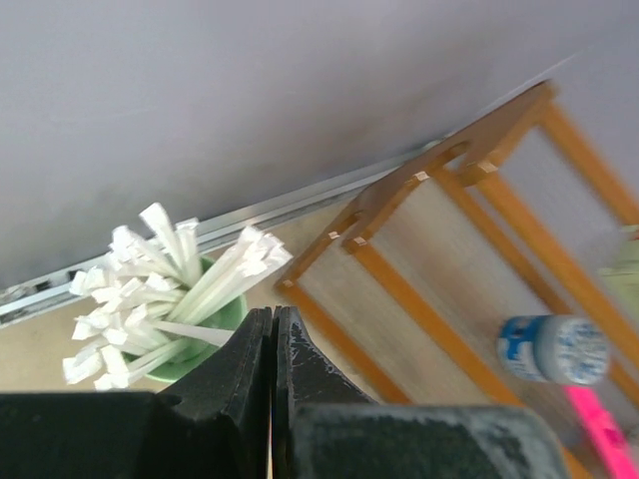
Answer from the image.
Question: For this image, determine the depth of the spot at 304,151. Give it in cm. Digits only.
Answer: 42

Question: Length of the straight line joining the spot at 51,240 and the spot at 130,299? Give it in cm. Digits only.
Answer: 15

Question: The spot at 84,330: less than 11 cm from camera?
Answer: no

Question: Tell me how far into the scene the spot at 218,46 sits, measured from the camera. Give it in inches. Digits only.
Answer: 8

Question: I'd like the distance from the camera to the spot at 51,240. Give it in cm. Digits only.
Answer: 37

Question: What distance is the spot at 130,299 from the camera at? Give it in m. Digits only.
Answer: 0.27

